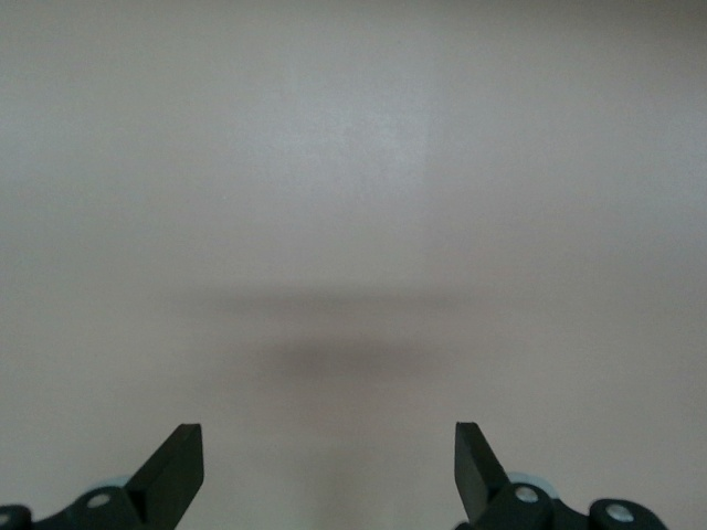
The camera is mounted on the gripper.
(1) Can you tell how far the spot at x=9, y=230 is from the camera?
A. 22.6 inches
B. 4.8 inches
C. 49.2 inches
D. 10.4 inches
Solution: A
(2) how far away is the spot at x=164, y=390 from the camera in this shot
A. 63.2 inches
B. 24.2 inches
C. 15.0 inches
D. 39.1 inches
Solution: B
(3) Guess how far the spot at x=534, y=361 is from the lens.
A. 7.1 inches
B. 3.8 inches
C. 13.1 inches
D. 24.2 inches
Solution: D
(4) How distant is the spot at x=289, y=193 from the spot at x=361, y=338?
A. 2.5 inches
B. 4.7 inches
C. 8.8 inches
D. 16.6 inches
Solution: C
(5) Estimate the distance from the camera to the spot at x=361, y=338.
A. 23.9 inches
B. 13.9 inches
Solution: A
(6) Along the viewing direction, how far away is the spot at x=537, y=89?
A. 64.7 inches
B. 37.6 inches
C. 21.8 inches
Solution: C
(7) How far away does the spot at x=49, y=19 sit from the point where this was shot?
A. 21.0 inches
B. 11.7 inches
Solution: A
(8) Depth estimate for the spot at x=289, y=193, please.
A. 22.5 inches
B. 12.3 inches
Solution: A
